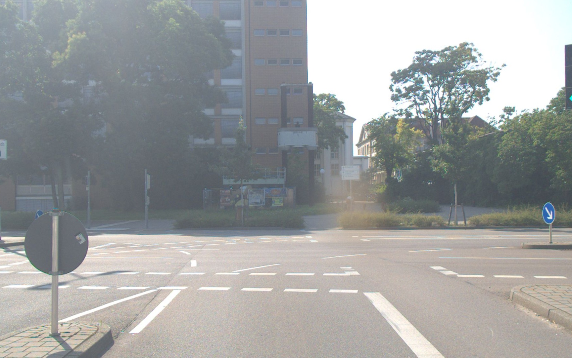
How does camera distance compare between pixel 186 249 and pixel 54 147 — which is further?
pixel 54 147

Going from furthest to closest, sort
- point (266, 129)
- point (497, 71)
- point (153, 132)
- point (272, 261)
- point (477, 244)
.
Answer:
point (266, 129), point (497, 71), point (153, 132), point (477, 244), point (272, 261)

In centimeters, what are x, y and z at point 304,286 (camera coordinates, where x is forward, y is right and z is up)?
(880, 31, -167)

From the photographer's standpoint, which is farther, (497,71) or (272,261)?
(497,71)

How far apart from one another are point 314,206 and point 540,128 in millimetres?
18133

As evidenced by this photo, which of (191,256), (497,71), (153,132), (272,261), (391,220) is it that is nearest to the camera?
(272,261)

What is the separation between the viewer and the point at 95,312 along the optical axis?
7.02m

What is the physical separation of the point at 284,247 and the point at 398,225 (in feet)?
46.9

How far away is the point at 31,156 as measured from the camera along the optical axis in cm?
3826

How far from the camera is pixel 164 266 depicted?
12311mm

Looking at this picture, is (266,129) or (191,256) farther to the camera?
(266,129)

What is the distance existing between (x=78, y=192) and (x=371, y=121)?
3553 cm

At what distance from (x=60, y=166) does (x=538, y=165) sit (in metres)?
34.2

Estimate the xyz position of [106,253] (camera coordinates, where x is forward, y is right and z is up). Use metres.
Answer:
(16.52, -5.46, -2.15)

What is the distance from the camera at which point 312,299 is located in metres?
7.76

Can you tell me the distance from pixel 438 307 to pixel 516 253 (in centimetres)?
785

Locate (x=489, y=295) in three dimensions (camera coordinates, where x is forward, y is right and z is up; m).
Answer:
(7.75, 2.92, -1.59)

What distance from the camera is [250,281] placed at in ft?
31.1

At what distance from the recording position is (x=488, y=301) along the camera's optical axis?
7.38m

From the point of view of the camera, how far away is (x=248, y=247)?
17.7m

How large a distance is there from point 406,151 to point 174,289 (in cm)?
5976

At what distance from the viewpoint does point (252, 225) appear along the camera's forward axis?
31.3 metres

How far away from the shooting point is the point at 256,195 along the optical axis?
135ft
